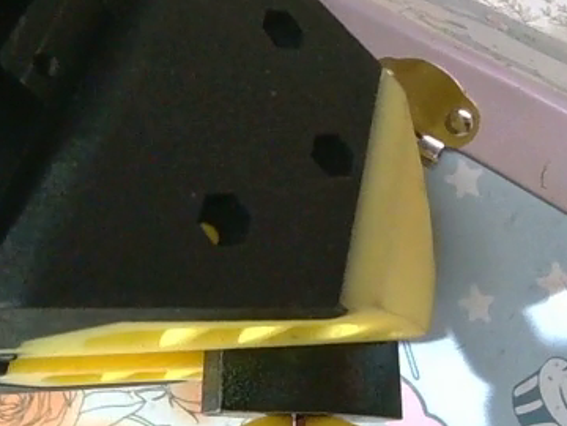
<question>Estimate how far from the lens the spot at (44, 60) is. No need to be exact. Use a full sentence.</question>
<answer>The distance between the lens and the spot at (44, 60) is 0.07 m.</answer>
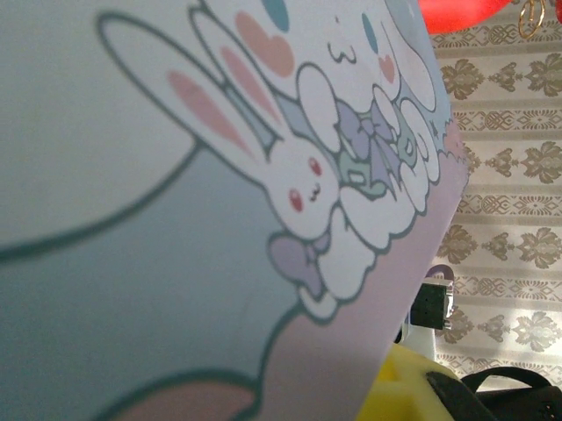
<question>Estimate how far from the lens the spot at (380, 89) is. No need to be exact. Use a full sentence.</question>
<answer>The distance between the lens and the spot at (380, 89) is 0.08 m.</answer>
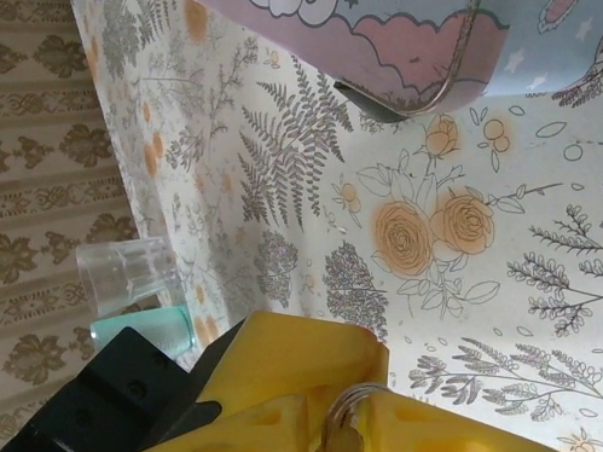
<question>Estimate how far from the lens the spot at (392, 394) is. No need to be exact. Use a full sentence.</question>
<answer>The distance between the lens and the spot at (392, 394) is 0.09 m.</answer>
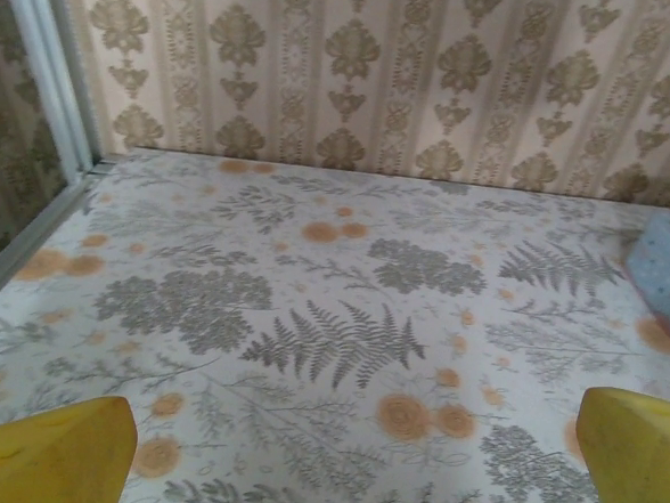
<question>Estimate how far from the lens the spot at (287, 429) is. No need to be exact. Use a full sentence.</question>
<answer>The distance between the lens and the spot at (287, 429) is 0.32 m.</answer>
